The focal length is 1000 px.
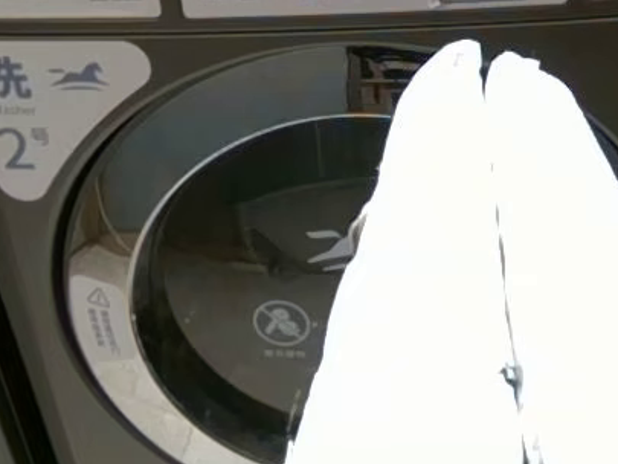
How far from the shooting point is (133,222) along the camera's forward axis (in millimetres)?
881

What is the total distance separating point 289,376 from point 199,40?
36.6 centimetres

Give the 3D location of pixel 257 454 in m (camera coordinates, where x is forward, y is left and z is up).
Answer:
(1.034, 0.048, -0.218)

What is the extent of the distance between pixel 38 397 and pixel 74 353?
10.5 cm

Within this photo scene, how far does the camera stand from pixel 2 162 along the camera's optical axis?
0.850 metres

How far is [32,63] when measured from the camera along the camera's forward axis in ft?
2.574

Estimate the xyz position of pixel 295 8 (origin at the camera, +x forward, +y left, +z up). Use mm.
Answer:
(731, 8, 162)

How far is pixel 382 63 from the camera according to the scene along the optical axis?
2.494 ft

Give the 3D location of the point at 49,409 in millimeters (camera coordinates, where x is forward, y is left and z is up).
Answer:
(1059, 256, -176)

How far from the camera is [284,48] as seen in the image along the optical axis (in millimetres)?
756

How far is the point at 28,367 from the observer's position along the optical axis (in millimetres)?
1030

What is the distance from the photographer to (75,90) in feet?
2.612

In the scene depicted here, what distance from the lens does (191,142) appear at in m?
0.825

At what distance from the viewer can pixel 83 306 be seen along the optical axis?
941 mm
